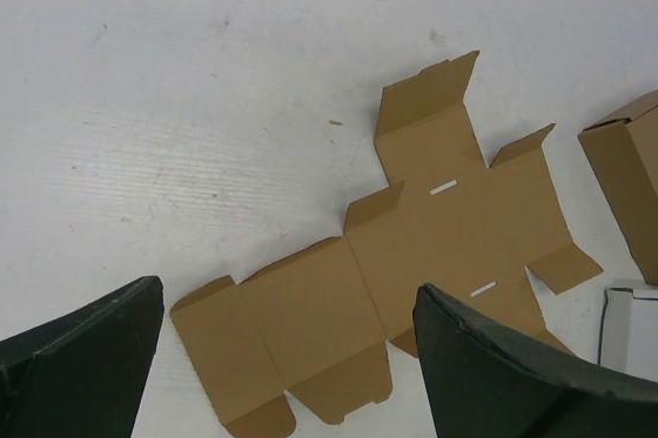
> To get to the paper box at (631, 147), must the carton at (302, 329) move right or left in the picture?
right
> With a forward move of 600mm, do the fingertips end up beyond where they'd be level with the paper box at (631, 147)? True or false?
true
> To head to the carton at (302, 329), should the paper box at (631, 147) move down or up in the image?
down
